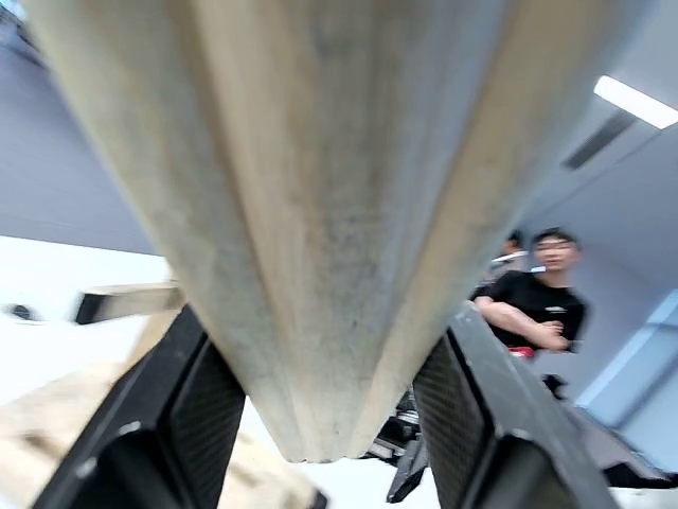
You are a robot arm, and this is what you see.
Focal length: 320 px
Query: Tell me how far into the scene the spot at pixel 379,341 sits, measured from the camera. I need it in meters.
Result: 0.060 m
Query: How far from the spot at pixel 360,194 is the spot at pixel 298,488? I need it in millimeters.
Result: 441 mm
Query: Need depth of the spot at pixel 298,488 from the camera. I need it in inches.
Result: 15.1 in
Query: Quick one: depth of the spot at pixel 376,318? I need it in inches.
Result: 2.2 in
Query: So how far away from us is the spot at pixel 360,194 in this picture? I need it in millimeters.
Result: 37 mm
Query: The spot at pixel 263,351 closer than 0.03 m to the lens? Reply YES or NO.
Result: NO
